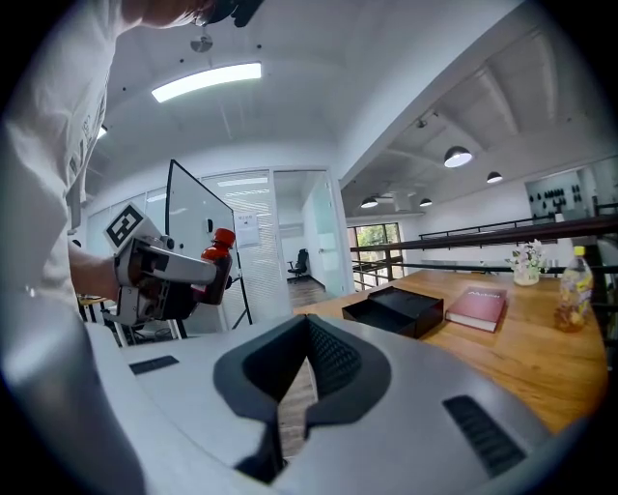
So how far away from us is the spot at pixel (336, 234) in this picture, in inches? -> The camera is 92.1 in from the spot at pixel (336, 234).
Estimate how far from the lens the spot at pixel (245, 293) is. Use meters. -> About 1.929 m from the camera.
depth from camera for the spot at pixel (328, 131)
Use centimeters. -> It's 238.5 cm away.
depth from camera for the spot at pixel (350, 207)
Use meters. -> It's about 5.526 m away.
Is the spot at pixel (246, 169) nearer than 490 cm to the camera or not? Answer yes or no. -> yes
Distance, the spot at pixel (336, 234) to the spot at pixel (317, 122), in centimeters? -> That's roughly 224.5 cm.
